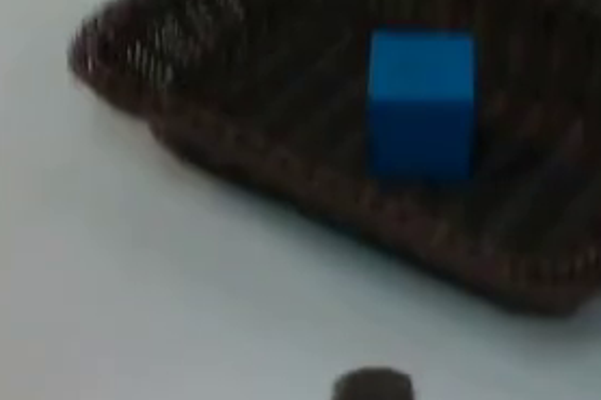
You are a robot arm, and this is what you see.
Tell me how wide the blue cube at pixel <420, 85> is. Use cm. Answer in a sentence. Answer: The real-world width of the blue cube at pixel <420, 85> is close to 4.8 cm.
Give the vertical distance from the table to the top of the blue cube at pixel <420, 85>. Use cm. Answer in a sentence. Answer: Measured up from the table, the highest point of the blue cube at pixel <420, 85> is at 6.4 cm.
